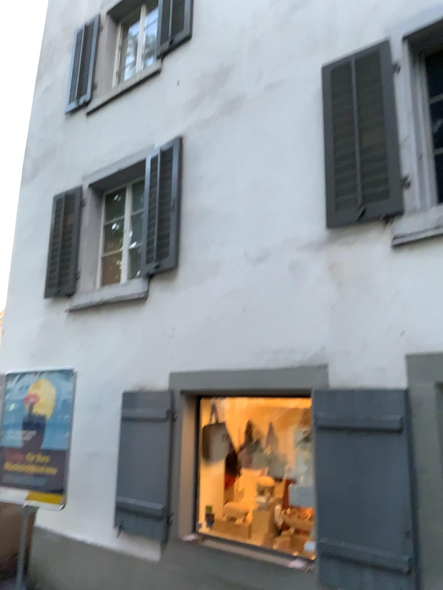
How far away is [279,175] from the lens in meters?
4.13

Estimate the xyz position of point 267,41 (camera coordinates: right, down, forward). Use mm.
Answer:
(433, -2277, 4547)

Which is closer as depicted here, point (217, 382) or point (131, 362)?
point (217, 382)

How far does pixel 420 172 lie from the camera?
352 centimetres

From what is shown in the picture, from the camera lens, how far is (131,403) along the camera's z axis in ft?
15.1

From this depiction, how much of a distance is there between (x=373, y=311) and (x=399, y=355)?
338mm

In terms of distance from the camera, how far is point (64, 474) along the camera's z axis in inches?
181

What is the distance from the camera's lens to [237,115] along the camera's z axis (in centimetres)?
462

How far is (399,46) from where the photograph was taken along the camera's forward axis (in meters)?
3.65

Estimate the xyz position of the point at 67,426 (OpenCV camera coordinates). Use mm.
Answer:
(-1447, 1297, 4652)

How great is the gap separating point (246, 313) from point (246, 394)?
66 centimetres

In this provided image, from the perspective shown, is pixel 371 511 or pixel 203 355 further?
pixel 203 355

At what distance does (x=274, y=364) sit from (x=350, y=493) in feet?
3.43

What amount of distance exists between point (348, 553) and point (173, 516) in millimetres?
1605

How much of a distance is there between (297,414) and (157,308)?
1.66m

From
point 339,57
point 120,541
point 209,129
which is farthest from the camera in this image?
point 209,129

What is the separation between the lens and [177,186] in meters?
4.88

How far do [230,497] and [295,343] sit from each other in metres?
1.73

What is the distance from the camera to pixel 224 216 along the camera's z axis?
4469 mm

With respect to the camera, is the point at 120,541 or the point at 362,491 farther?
the point at 120,541

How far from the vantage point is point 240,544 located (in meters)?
3.85

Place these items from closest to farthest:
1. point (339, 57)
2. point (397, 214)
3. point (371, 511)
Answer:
point (371, 511) → point (397, 214) → point (339, 57)

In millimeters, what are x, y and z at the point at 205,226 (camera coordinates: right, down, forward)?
(-142, -586, 4605)
